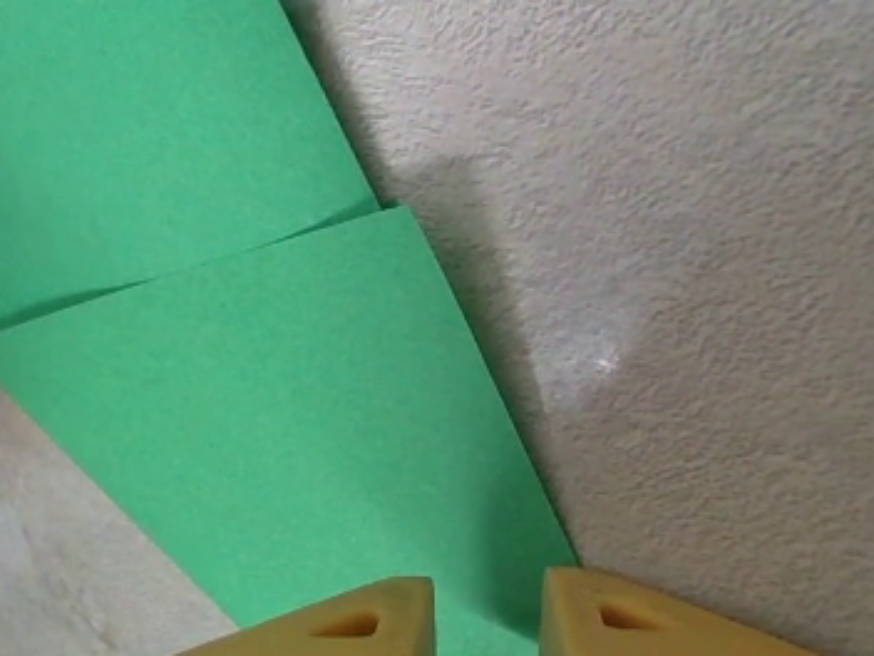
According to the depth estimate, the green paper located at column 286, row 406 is 10.9 cm from the camera.
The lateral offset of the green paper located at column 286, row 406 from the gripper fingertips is 2.3 cm to the left.
